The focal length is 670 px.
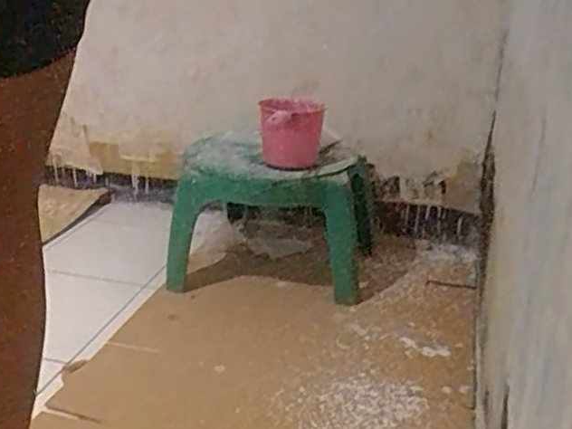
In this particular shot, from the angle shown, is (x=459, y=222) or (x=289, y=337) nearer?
(x=289, y=337)

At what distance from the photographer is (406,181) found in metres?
1.535

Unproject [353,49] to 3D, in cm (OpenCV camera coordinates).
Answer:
(15.2, -37.2, 151.9)

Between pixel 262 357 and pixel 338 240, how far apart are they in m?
0.309

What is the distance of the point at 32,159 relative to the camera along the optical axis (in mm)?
310

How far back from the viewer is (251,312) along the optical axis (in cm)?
130.7

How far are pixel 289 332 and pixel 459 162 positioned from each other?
61.5 centimetres

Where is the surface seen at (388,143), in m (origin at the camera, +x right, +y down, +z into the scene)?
(0.235, -0.163, 1.545)

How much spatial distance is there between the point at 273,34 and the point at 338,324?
0.707 metres

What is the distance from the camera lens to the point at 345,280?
133.0 cm

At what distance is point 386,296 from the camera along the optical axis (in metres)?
1.361

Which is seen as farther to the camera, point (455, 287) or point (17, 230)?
point (455, 287)

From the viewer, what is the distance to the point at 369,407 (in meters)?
1.028

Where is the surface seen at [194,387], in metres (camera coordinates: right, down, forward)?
(-0.150, 0.282, 1.092)

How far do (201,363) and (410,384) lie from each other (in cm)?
35.0

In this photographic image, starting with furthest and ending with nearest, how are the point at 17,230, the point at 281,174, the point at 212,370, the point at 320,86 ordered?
the point at 320,86 > the point at 281,174 > the point at 212,370 > the point at 17,230

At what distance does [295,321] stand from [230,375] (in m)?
0.216

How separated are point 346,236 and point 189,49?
2.158 feet

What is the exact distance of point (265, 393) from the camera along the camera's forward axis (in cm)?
106.0

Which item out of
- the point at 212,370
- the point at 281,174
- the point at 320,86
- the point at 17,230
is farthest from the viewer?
the point at 320,86

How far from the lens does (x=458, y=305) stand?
1294 mm

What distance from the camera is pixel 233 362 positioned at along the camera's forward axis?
114.5 centimetres

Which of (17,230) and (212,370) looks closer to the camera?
(17,230)
